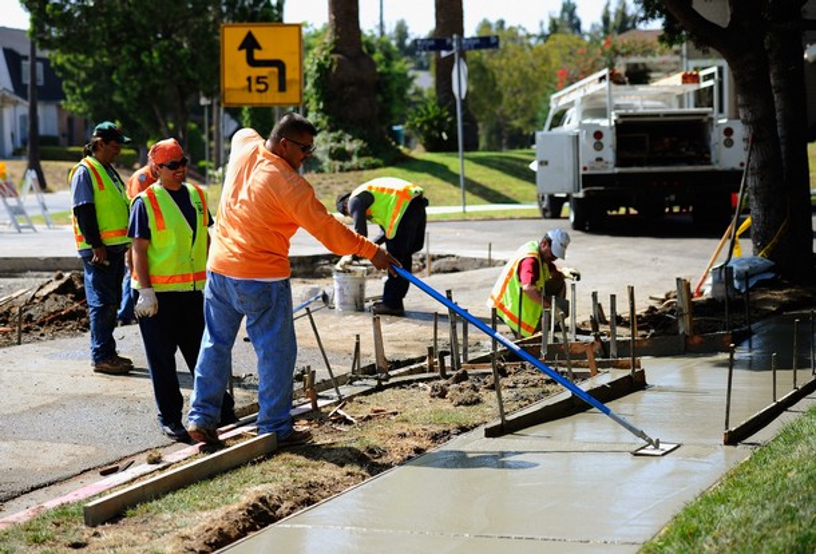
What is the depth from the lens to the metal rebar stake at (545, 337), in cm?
1435.2
